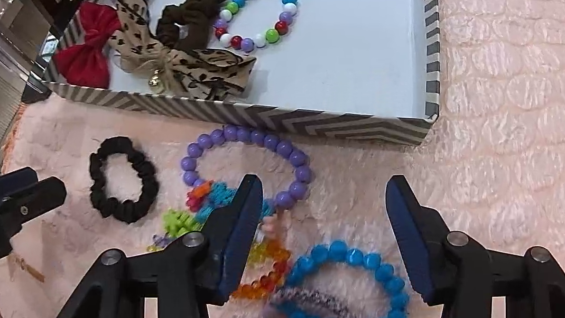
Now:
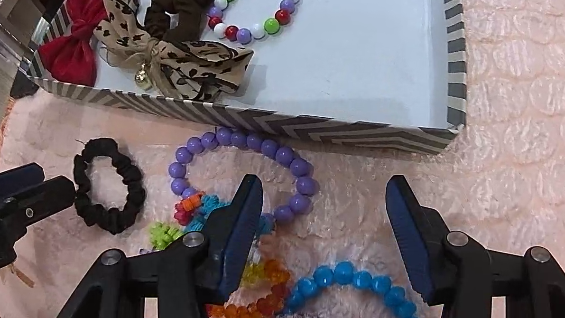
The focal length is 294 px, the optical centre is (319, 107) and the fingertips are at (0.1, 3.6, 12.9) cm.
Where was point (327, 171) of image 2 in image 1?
[322, 161]
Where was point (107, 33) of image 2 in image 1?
[122, 42]
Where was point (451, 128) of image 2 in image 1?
[427, 118]
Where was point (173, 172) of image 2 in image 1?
[185, 165]
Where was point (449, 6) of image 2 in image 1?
[428, 14]
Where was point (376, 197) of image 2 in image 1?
[366, 183]
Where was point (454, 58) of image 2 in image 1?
[431, 59]
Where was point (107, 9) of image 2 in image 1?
[121, 20]
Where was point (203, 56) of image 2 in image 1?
[212, 62]
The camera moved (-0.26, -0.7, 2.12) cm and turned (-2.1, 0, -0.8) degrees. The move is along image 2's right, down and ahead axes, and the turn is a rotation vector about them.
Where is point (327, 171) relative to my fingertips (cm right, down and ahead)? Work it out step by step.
In image 1: (322, 161)
Lens distortion: small
With the camera's turn undone = (322, 161) rotated by (2.1, 0, 0.8) degrees = (321, 150)
Parallax in y = 150 − 171 = -21 px
Pixels from centre = 150 − 107 = 43 px
Depth = (focal length × move down − pixels from centre × move ahead) / parallax = (294 × (-0.7) − 43 × 2.12) / (-21) = (-205.8 − 91.16) / (-21) = -296.96 / (-21) = 14.1 cm
Right of the camera = (x − centre x) × depth / focal length = (327 − 319) × 14.1 / 294 = 0.4 cm
Down from the camera = (y − centre y) × depth / focal length = (171 − 107) × 14.1 / 294 = 3.1 cm
Offset = (right, down, depth) − fingertips = (0.4, 3.1, 14.1) − (0.1, 3.6, 12.9) = (0.3, -0.5, 1.2) cm
Between the fingers? maybe
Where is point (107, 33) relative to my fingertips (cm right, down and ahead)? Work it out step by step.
In image 1: (122, 42)
Lens distortion: too large to triangulate
Depth ≈ 16.2 cm
Right of the camera ≈ -14.9 cm
Down from the camera ≈ -5.2 cm
Offset = (right, down, depth) − fingertips = (-14.9, -5.2, 16.2) − (0.1, 3.6, 12.9) = (-15.0, -8.8, 3.3) cm
Between the fingers? no
